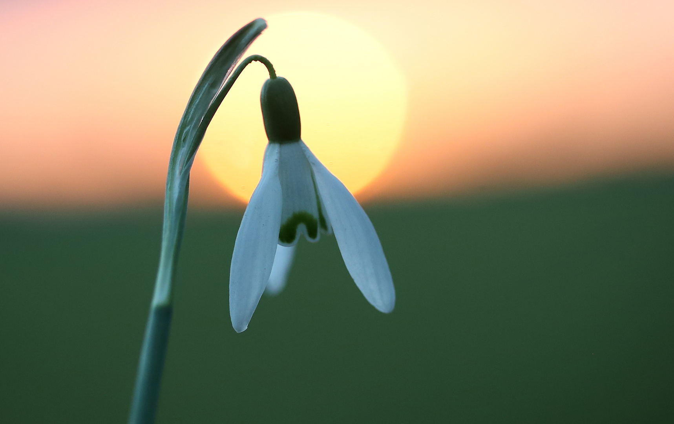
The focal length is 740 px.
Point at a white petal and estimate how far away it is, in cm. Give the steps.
Position in the image: (256, 244)
Endpoints: (237, 331), (278, 144)
Apparent size = √((278 - 237)² + (331 - 144)²) = 191 px
Actual size ≈ 2.2 cm
Depth = focal length × actual size / apparent size = 740 × 2.2 / 191 = 8.5 cm
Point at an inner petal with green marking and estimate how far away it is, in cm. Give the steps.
Position in the image: (298, 197)
Endpoints: (292, 143), (309, 240)
Apparent size = √((309 - 292)² + (240 - 143)²) = 98 px
Actual size ≈ 1.2 cm
Depth = focal length × actual size / apparent size = 740 × 1.2 / 98 = 9.1 cm
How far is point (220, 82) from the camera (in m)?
0.08
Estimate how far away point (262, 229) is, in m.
0.09
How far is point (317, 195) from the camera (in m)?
0.09
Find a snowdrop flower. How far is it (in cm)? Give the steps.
Position in the image: (298, 214)
Endpoints: (273, 77), (373, 305)
Apparent size = √((373 - 273)² + (305 - 77)²) = 249 px
Actual size ≈ 3.0 cm
Depth = focal length × actual size / apparent size = 740 × 3.0 / 249 = 8.9 cm
